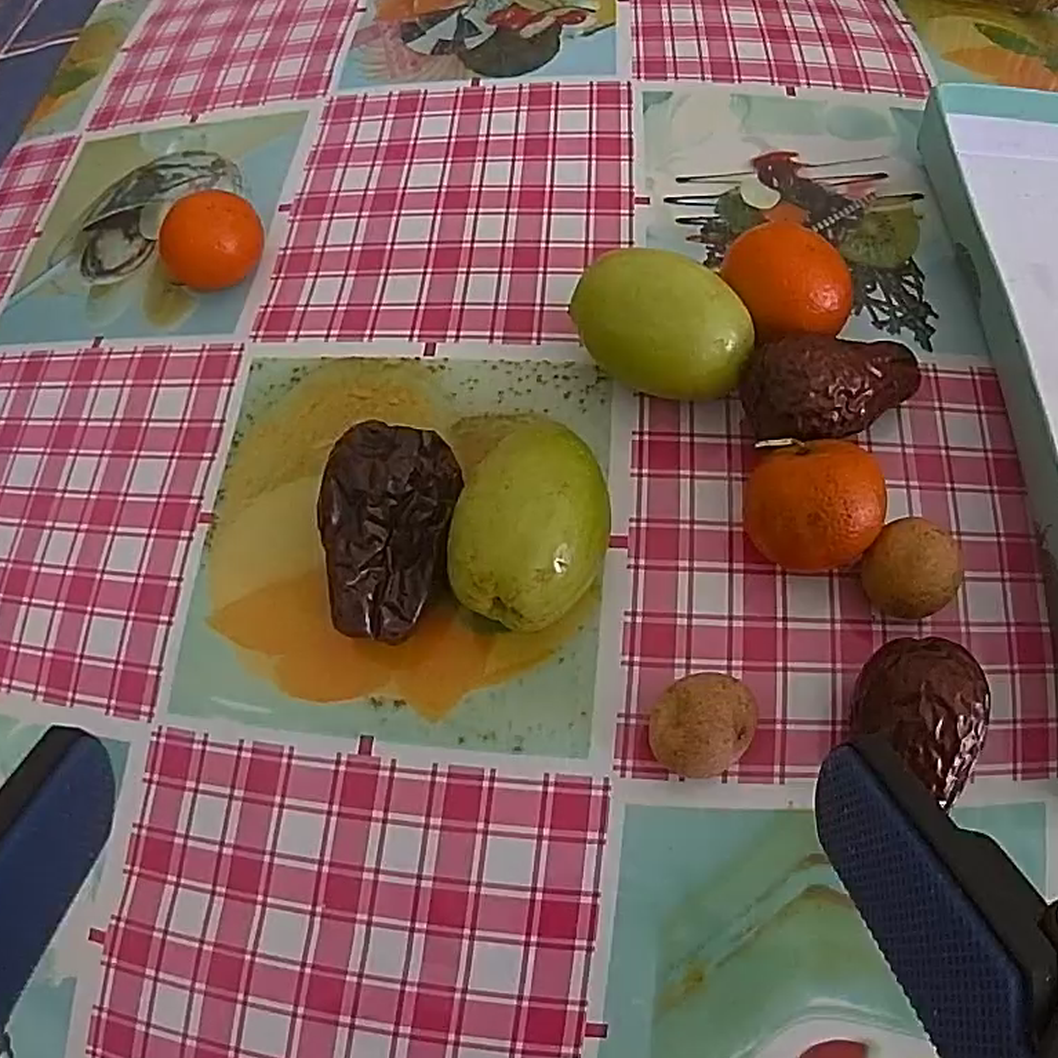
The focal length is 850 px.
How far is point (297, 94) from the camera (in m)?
0.315
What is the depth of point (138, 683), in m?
0.216
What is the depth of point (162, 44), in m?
0.353
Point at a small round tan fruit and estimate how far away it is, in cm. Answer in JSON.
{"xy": [913, 570], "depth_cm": 17.7}
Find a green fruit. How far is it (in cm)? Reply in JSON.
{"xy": [661, 320], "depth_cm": 20.5}
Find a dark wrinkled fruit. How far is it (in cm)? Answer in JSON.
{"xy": [392, 482], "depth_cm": 19.7}
